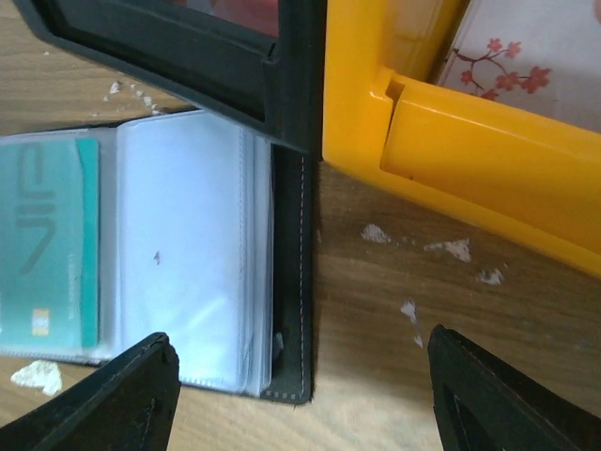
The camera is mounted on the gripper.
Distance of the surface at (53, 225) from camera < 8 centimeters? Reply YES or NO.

NO

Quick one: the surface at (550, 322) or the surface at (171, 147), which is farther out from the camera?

The surface at (171, 147)

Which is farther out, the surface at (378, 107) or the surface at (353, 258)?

The surface at (353, 258)

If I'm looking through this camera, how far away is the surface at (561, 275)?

10.0 centimeters

